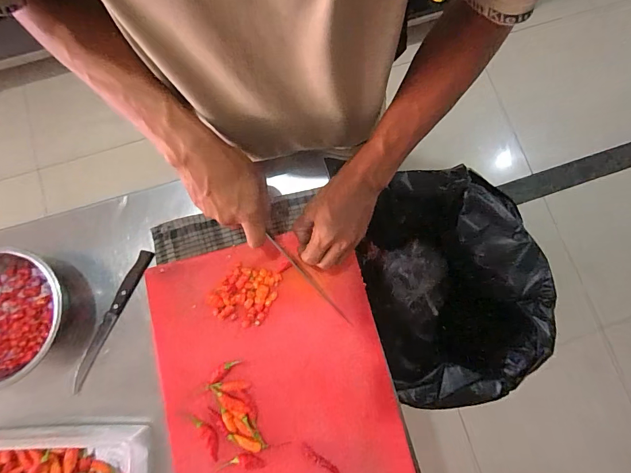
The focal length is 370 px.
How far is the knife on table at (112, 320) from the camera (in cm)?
51.4
